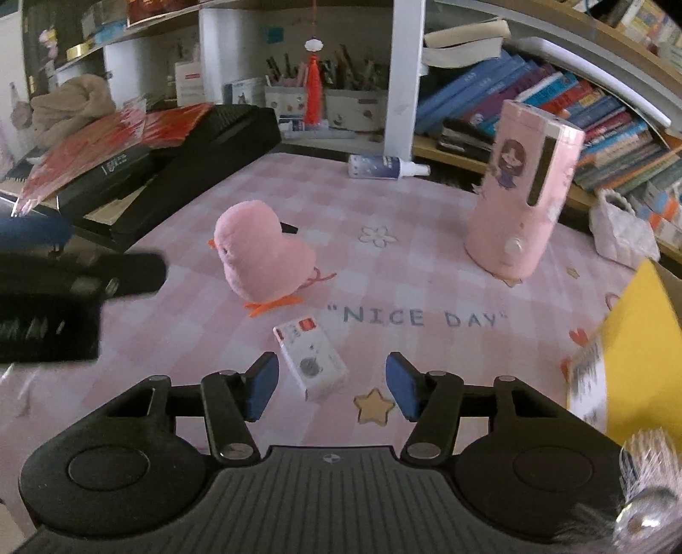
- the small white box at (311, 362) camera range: 19 cm.
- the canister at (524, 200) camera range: 23 cm.
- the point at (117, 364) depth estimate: 20 cm.
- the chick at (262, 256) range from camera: 21 cm.
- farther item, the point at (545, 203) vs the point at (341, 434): The point at (545, 203).
